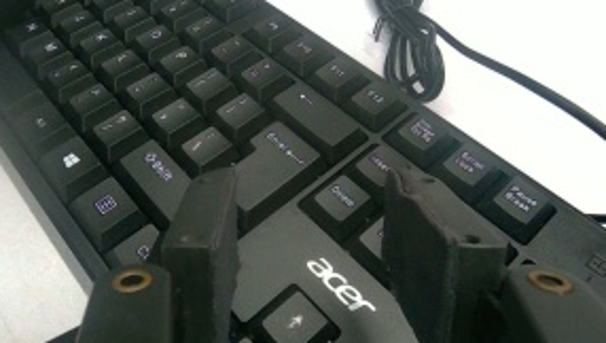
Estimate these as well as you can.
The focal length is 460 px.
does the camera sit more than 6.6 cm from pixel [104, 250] Yes.
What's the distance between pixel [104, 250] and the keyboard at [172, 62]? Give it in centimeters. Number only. 8.2
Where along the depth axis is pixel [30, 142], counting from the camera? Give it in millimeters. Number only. 157
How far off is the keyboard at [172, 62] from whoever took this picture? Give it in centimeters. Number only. 18.1
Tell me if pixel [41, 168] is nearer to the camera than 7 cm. No.
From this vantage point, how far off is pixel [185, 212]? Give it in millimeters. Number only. 81
